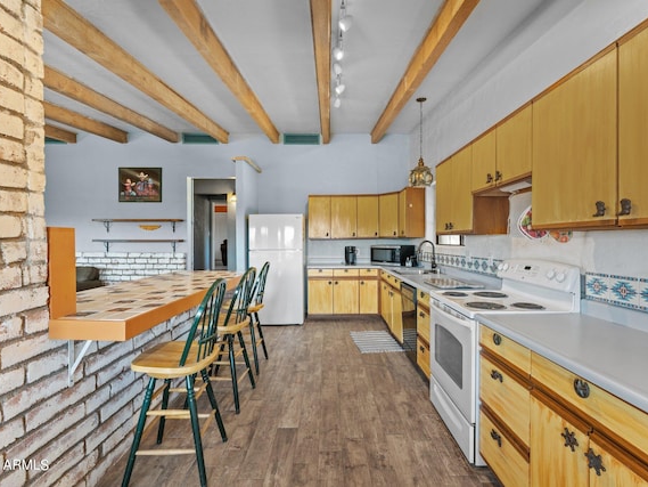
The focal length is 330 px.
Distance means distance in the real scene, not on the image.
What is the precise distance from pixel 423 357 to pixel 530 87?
2340mm

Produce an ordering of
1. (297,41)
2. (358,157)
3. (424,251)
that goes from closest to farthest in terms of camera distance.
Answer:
1. (297,41)
2. (424,251)
3. (358,157)

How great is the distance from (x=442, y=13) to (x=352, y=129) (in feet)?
9.92

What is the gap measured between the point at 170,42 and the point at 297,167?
2947 millimetres

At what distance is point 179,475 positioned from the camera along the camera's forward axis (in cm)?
183

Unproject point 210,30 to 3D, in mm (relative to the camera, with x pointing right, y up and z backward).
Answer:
(-935, 1752, -2763)

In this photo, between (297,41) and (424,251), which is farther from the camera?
(424,251)

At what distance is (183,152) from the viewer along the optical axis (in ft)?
19.0

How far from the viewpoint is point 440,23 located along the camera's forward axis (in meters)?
2.52

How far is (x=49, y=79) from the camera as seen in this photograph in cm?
345

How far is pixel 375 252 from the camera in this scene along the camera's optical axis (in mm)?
5474

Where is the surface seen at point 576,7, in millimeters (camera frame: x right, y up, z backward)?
(1575, 1467, -2037)

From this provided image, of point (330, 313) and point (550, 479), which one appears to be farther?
point (330, 313)

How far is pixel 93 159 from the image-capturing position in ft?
19.2

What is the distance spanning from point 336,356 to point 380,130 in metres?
3.32

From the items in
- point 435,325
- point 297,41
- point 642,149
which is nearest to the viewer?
point 642,149

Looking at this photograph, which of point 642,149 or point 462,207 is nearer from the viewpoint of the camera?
point 642,149

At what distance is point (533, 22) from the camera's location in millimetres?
2369

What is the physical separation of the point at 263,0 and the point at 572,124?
220cm

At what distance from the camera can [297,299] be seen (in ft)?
16.0

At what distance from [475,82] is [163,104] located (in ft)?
11.4

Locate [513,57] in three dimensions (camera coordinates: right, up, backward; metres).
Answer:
(1.58, 1.55, -2.75)

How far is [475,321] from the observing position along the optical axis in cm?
186
